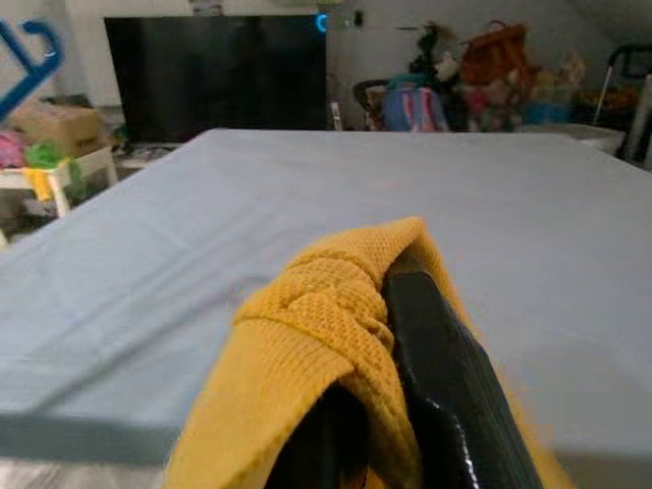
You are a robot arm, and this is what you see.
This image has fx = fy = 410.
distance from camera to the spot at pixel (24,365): 24.1 cm
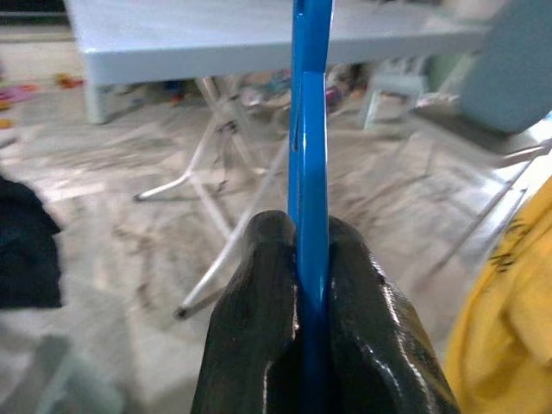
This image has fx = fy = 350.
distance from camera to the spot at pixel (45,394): 49.8 cm
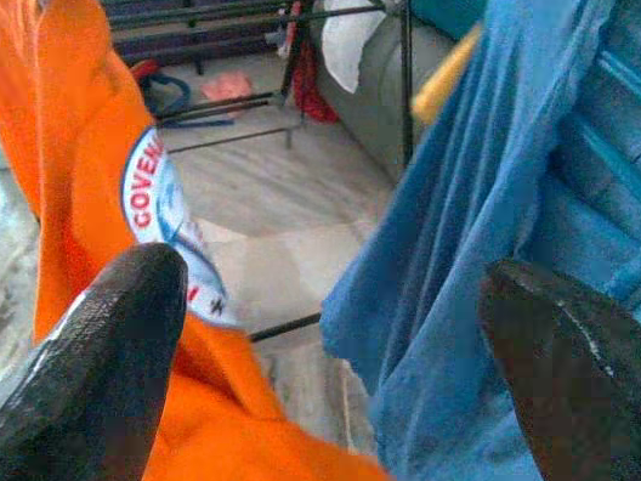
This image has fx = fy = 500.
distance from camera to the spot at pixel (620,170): 28.2 cm
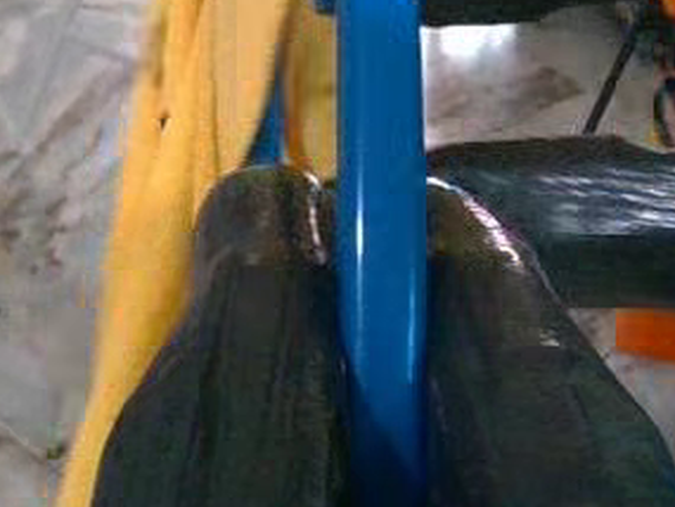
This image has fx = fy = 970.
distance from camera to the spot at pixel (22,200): 124.5 cm
